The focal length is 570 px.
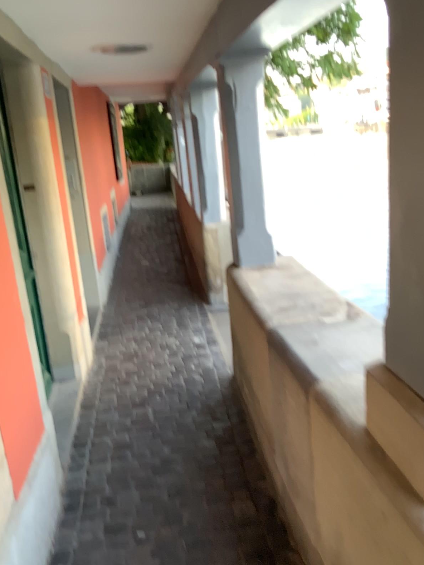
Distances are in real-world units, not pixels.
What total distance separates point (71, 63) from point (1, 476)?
9.94 feet

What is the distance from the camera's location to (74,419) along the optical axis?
126 inches

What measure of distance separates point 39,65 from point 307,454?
115 inches

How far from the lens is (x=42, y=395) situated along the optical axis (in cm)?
242

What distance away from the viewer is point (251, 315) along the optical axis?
251 centimetres

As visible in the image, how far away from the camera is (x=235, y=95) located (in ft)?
9.92

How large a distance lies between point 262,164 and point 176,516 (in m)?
2.23

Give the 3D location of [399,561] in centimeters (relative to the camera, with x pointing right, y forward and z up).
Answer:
(39, 117, -58)

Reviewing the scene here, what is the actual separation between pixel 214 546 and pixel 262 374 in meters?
0.70

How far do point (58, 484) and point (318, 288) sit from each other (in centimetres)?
147

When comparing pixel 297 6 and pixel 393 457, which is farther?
pixel 297 6

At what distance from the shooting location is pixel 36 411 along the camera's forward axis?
2.24 metres

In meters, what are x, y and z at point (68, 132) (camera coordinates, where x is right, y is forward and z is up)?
(-1.00, 4.01, 1.05)

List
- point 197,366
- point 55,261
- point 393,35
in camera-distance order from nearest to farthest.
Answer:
point 393,35
point 55,261
point 197,366

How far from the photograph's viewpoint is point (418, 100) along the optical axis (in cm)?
104

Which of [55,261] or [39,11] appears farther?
[55,261]

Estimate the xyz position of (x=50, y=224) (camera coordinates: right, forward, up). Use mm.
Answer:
(-1003, 3529, 362)

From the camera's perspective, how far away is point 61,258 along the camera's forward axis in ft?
11.7

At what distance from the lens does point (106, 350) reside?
14.0 ft

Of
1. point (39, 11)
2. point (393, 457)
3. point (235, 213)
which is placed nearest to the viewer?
point (393, 457)

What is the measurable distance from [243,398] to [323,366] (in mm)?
1284

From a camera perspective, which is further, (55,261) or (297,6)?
(55,261)

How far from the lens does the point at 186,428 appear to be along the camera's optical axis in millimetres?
3004
